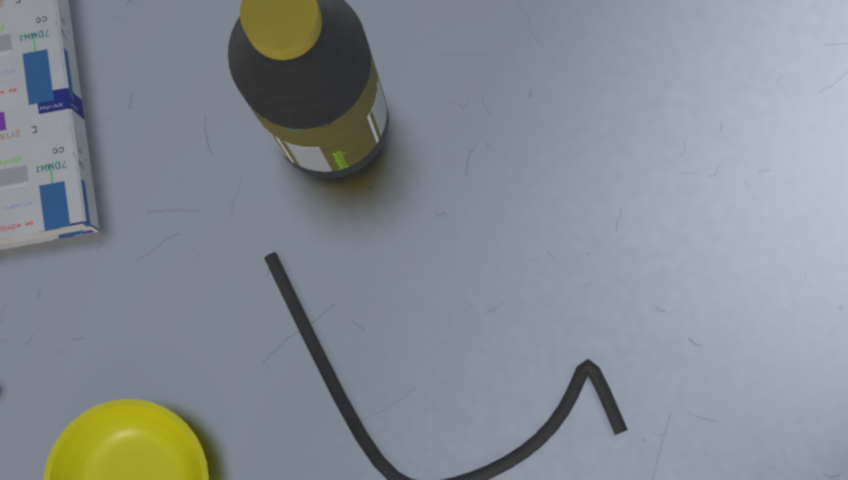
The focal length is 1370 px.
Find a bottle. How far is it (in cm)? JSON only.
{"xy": [310, 82], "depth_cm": 54.9}
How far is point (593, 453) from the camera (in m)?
0.644
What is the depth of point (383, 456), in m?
0.646
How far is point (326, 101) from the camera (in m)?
0.560
